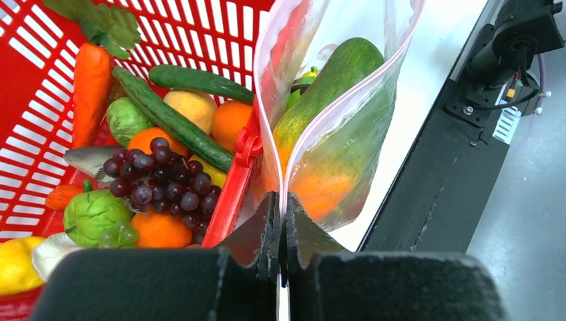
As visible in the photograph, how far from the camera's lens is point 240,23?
27.7 cm

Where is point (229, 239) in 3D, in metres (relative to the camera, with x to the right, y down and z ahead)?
(-0.017, 0.022, 0.086)

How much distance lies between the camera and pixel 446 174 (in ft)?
1.45

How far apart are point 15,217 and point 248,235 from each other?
0.42 m

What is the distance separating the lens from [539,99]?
1.558 ft

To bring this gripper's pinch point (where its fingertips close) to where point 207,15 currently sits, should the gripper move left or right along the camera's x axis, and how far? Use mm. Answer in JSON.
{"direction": "left", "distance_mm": 78}

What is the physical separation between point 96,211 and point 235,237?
0.996 feet

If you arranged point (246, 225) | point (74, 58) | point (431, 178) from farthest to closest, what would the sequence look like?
point (431, 178) → point (74, 58) → point (246, 225)

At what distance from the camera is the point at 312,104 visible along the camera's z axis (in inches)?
6.96

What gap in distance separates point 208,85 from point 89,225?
8.16 inches

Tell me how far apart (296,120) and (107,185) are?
306 millimetres

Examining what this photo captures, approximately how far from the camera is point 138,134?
0.36 m

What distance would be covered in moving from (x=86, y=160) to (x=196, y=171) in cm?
16.0

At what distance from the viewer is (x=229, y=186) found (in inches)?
7.44

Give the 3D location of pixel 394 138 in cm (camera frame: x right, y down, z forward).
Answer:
(17.0, -3.9, 45.5)

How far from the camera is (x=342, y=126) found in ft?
0.51

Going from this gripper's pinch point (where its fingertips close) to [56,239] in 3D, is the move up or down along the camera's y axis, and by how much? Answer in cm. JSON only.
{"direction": "down", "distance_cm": 7.0}

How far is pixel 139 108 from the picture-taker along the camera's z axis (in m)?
0.37

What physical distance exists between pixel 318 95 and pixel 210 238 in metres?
0.11

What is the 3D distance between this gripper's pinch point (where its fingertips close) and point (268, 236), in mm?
59

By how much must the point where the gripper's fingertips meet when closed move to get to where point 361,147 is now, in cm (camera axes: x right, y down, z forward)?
(4.5, -2.8, 2.0)

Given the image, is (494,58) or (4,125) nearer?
(4,125)

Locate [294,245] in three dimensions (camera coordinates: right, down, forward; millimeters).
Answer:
(2, 23, 82)

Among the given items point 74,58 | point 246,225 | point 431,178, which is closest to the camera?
point 246,225

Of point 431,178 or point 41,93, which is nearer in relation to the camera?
point 41,93

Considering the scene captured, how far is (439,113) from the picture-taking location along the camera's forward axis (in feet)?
1.54

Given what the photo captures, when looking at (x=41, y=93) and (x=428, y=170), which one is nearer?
(x=41, y=93)
